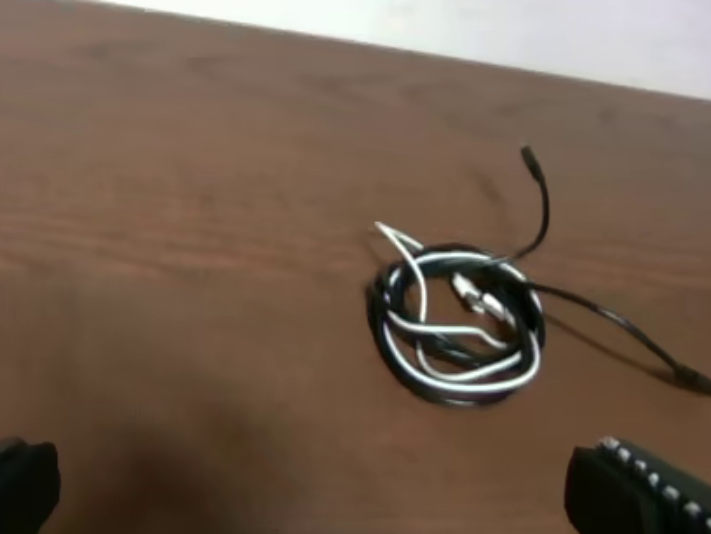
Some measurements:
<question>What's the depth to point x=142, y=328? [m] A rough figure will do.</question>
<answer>0.29</answer>
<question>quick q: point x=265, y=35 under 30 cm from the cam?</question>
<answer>No.</answer>
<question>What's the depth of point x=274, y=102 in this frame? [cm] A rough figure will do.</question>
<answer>48</answer>
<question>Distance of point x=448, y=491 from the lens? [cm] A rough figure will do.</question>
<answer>28</answer>
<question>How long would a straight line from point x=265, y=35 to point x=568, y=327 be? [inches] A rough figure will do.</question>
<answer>15</answer>
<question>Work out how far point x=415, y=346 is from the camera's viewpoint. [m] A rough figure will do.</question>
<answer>0.33</answer>
